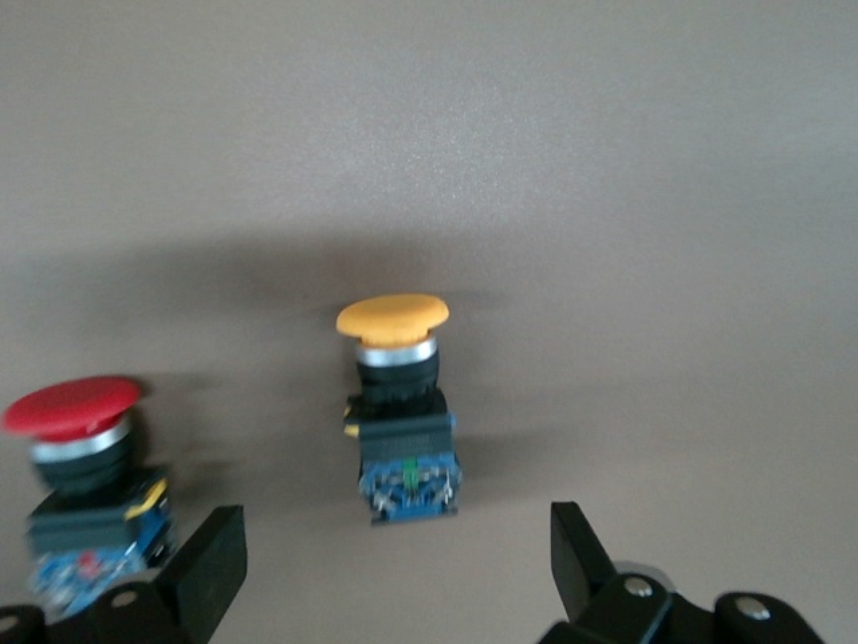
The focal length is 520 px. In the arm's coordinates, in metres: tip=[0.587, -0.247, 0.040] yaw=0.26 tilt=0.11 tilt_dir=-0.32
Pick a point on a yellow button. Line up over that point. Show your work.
Yellow button: at (397, 401)
Going straight down, the gripper lands at: (395, 476)
Gap right in the image: about 0.002 m
Gap up in the image: about 0.026 m
Image right, in the arm's axes = (cos(yaw), sin(yaw)) = (cos(0.26), sin(0.26)) = (0.966, 0.257)
Image up, in the arm's axes = (-sin(yaw), cos(yaw)) = (-0.257, 0.966)
Move = gap right * image right + gap up * image up = 0.002 * (0.966, 0.257) + 0.026 * (-0.257, 0.966) = (-0.005, 0.026) m
New position = tip + move = (0.587, -0.247) + (-0.005, 0.026) = (0.582, -0.221) m
Length of the move = sqrt((-0.005)^2 + 0.026^2) = 0.026 m
Lined up already (within 0.02 m)? 0.026 >= 0.02, so no
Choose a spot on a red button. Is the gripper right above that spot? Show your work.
Red button: at (83, 475)
Going straight down, the gripper lands at: (395, 476)
Gap right in the image: about -0.107 m
Gap up in the image: about 0.007 m
Image right, in the arm's axes = (cos(yaw), sin(yaw)) = (cos(0.26), sin(0.26)) = (0.966, 0.257)
Image up, in the arm's axes = (-sin(yaw), cos(yaw)) = (-0.257, 0.966)
Move = gap right * image right + gap up * image up = -0.107 * (0.966, 0.257) + 0.007 * (-0.257, 0.966) = (-0.105, -0.021) m
New position = tip + move = (0.587, -0.247) + (-0.105, -0.021) = (0.482, -0.268) m
Length of the move = sqrt((-0.105)^2 + (-0.021)^2) = 0.107 m
Lined up (within 0.02 m)? 0.107 >= 0.02, so no
